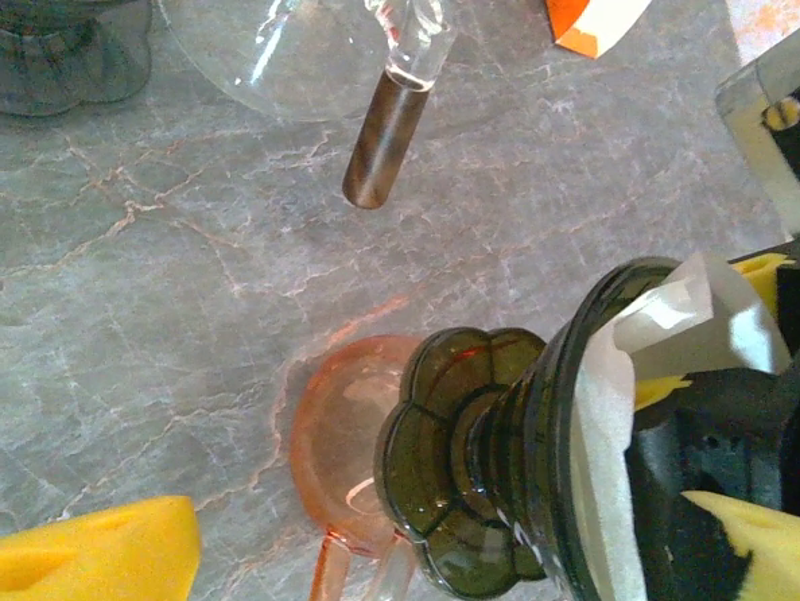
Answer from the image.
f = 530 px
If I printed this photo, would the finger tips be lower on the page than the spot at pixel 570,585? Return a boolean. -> False.
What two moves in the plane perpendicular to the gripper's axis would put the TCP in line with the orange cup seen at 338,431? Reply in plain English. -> The in-plane displacement from the gripper axis to the orange cup seen at 338,431 amounts to 4.4 cm to the left and 8.3 cm down.
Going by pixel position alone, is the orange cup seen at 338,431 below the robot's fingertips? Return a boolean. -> False.
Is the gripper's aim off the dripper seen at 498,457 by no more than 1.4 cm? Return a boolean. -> false
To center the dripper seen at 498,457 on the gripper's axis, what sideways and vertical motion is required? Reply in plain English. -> The alignment correction needed for the dripper seen at 498,457 in the gripper's frame is 1.9 cm to the right and 2.7 cm down.
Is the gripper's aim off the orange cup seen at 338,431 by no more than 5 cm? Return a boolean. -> false
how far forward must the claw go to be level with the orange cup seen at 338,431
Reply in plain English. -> The gripper's remaining advance to be level with the orange cup seen at 338,431 is 13.4 cm.
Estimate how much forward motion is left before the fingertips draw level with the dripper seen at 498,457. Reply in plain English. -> The axial distance from the jaws to the dripper seen at 498,457 is 4.9 cm.
